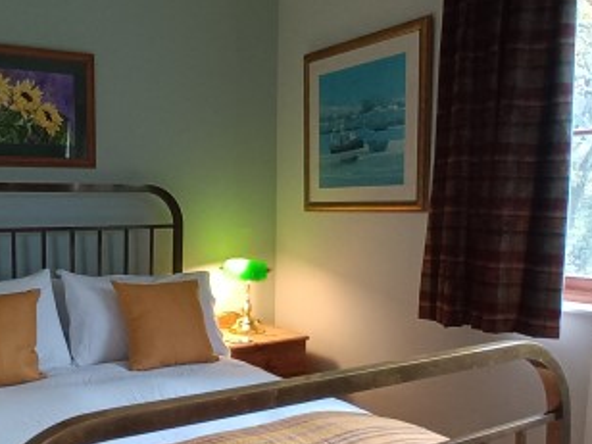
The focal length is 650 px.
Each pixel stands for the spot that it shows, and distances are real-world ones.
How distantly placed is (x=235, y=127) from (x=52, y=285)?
4.49 feet

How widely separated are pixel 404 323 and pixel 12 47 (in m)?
2.13

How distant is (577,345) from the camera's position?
2.44 meters

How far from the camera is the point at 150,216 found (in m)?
3.26

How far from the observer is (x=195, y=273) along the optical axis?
306cm

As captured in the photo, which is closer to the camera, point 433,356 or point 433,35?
point 433,356

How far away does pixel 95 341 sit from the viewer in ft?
8.32

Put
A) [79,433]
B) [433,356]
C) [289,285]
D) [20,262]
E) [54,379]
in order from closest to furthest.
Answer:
1. [79,433]
2. [433,356]
3. [54,379]
4. [20,262]
5. [289,285]

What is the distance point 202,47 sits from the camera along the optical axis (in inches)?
136

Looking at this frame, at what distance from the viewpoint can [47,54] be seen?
292 centimetres

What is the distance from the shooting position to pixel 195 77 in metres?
3.43

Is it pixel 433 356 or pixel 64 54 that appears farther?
pixel 64 54

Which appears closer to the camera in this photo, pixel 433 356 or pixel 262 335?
pixel 433 356

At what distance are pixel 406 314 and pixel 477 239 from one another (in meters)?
0.62

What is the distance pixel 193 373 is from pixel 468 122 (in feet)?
4.49

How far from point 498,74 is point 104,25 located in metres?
1.77

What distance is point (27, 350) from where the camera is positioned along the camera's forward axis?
2249 millimetres

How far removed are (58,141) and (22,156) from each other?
0.62ft

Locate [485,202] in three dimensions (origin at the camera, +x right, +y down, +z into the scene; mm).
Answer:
(649, -54, 2489)

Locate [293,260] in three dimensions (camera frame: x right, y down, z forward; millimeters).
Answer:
(-36, 222, 3640)

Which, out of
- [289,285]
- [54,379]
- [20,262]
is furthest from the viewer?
[289,285]

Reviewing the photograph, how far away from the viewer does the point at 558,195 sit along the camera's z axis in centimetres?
236

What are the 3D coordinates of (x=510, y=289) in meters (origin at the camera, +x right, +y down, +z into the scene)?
(0.72, 0.25, 2.40)
